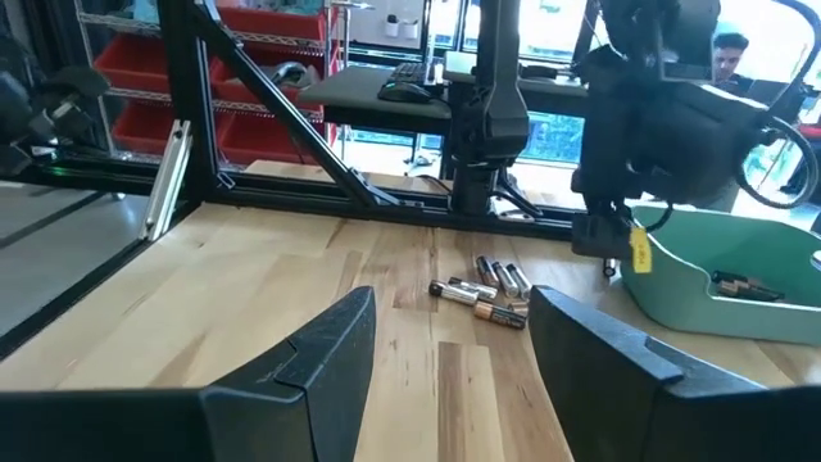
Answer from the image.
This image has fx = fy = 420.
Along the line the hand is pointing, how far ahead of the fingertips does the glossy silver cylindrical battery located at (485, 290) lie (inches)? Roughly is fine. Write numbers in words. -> Eleven inches
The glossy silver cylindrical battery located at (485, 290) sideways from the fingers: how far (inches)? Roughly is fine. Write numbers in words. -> Right two inches
